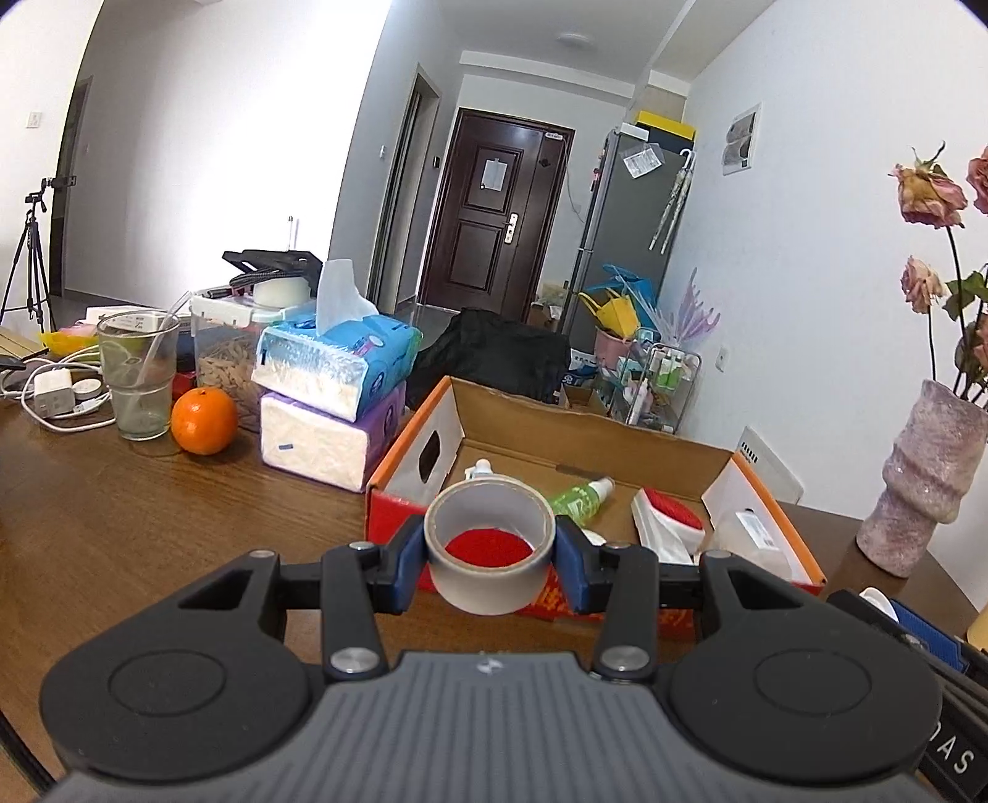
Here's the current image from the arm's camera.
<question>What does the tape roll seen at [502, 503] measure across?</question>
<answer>~1.5 inches.</answer>
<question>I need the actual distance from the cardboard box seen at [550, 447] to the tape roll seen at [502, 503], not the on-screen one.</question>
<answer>~12.8 inches.</answer>
